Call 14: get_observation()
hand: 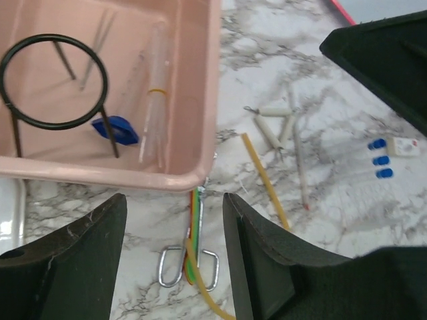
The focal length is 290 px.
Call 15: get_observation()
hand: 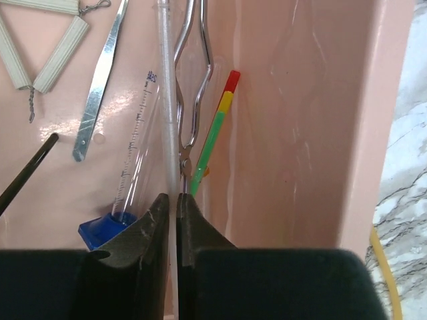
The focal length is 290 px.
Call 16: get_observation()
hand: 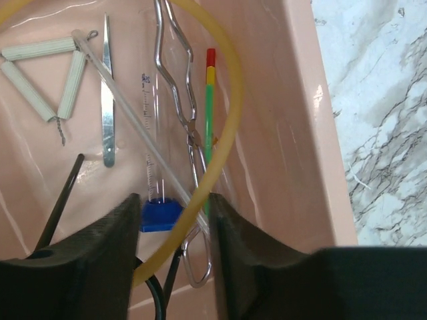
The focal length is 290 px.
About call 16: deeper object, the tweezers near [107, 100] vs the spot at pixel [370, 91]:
The spot at pixel [370, 91].
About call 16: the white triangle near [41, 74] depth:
22 cm.
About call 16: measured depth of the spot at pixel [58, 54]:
22 cm.
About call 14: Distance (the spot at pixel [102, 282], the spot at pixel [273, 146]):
36 cm.
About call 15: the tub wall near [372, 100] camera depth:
8 cm.
